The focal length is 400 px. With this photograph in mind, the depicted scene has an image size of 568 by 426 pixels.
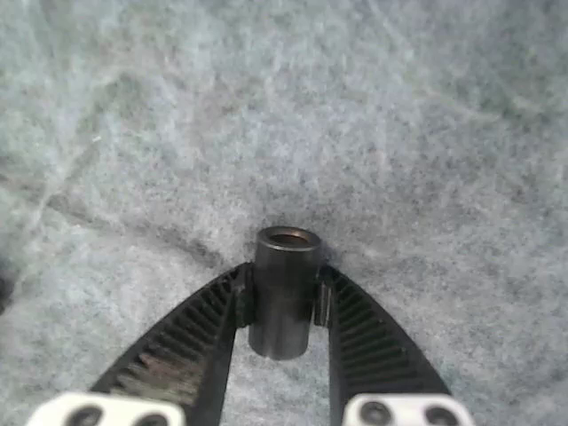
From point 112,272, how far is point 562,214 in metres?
0.138

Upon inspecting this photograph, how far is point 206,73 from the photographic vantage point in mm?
107

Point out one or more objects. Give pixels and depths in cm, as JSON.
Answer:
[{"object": "counter", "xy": [398, 132], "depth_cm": 11.2}, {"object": "black sleeve", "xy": [284, 306], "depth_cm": 11.4}]

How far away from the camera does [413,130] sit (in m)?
0.112

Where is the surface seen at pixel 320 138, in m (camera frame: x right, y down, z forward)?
(0.011, -0.020, 0.113)

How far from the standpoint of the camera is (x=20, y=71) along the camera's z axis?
4.31 inches

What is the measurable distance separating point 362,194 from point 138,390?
0.076 m

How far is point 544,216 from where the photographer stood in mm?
120

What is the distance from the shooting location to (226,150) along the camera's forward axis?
114 mm

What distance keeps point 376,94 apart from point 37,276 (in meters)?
0.117

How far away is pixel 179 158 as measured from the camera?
0.114m

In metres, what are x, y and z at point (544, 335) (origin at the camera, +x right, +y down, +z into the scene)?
(0.087, 0.041, 0.133)

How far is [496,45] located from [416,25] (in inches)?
0.87

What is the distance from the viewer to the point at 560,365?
0.136 m

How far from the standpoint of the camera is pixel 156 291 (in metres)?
0.127
